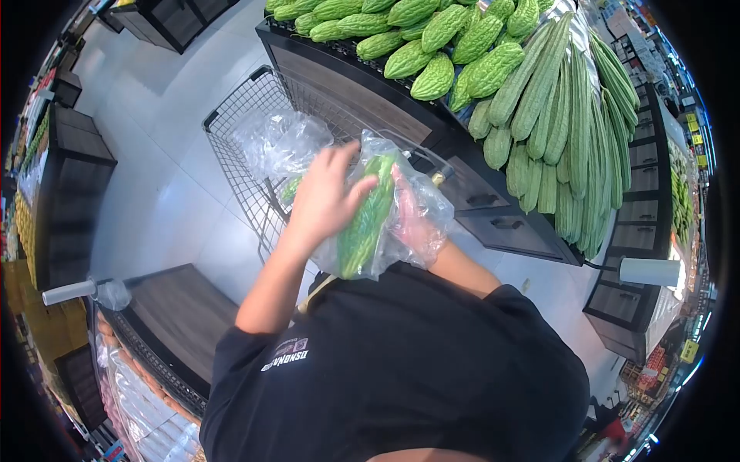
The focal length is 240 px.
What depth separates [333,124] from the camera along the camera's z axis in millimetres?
817

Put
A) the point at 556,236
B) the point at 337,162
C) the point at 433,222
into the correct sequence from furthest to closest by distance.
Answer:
the point at 556,236 → the point at 433,222 → the point at 337,162

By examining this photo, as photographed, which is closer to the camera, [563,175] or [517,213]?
[563,175]

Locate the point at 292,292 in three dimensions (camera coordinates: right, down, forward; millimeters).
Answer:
(-99, 89, 317)

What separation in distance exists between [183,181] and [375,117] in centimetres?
138.4

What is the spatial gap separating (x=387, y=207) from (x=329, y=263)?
13.1cm

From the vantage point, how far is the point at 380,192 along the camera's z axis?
0.35m

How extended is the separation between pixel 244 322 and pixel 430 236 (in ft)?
1.08

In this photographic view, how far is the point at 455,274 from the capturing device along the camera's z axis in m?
0.36

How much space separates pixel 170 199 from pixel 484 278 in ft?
6.44

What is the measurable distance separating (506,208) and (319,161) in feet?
2.61

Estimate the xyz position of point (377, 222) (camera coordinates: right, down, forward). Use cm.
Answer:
(2.3, -1.0, 36.0)

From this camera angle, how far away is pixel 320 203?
0.29 meters

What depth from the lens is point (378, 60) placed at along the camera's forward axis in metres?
0.53

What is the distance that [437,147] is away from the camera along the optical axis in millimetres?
766

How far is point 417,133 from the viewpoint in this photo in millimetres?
767

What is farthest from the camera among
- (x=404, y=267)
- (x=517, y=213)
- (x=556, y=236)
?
(x=517, y=213)

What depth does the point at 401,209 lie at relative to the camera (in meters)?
0.34

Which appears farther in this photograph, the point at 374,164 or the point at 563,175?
the point at 563,175

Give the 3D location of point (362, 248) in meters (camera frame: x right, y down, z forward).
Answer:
(0.001, 0.030, 0.364)

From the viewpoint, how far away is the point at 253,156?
904 millimetres

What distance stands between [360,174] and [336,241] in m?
0.11
